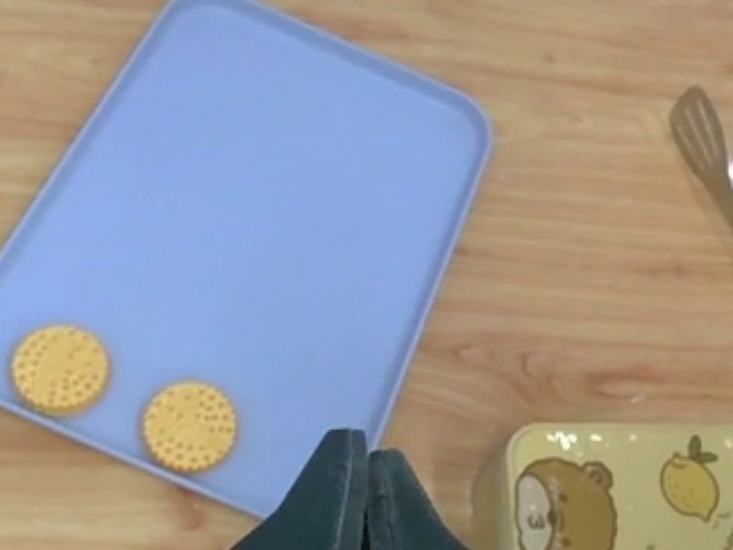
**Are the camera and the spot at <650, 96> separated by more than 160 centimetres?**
no

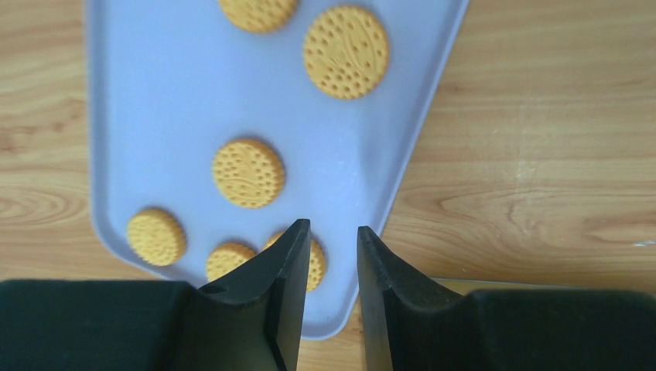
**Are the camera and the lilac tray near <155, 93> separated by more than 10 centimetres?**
yes

